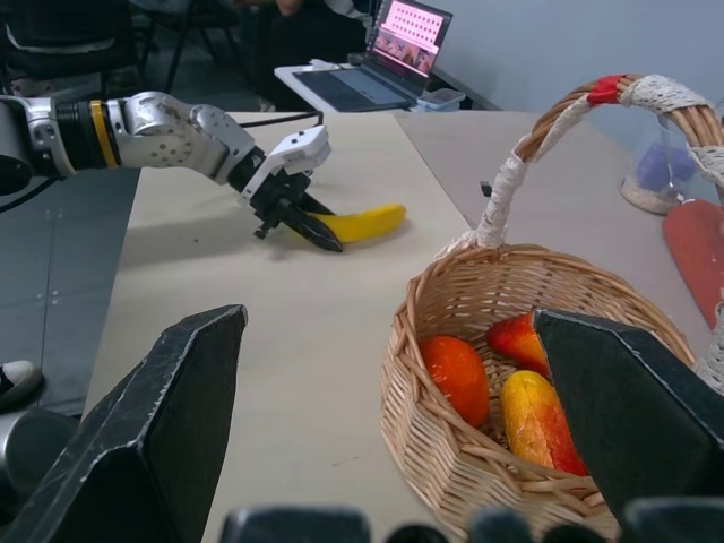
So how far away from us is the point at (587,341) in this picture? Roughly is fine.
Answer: Approximately 83 millimeters
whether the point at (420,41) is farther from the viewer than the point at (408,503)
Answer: Yes
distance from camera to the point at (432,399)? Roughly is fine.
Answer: Approximately 240 millimeters
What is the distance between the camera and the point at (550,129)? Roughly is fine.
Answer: Approximately 253 millimeters
